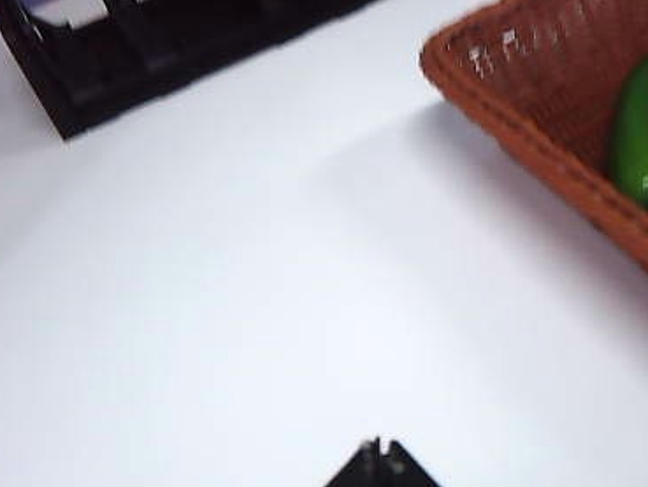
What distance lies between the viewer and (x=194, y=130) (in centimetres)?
54.4

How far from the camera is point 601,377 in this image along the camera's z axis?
0.33 meters

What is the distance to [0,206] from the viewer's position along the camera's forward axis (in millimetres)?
533

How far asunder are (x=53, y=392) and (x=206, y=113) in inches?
8.93

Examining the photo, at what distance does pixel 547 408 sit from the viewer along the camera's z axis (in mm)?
330

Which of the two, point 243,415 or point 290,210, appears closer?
point 243,415

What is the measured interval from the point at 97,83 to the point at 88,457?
0.961 feet

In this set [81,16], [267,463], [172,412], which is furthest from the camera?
[81,16]

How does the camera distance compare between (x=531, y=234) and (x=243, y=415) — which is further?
(x=531, y=234)

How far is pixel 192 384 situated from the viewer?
0.39 m

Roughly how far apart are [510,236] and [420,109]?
5.08 inches

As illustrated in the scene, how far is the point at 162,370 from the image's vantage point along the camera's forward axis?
399 millimetres

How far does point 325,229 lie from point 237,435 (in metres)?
0.13

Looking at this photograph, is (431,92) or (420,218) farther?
(431,92)

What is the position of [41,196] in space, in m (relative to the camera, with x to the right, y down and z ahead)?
(-0.180, -0.029, 0.531)

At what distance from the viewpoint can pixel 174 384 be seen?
0.39 meters

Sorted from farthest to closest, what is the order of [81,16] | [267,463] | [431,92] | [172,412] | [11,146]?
1. [81,16]
2. [11,146]
3. [431,92]
4. [172,412]
5. [267,463]

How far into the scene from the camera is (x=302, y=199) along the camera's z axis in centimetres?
46.7

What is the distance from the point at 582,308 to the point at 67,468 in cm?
24.9

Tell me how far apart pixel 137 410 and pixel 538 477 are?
191 mm

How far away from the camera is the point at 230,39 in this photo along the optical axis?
1.906ft

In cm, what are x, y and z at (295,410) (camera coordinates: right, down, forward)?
(-1.3, 7.6, 36.2)

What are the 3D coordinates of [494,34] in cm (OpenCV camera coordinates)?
(9.2, -11.2, 43.6)
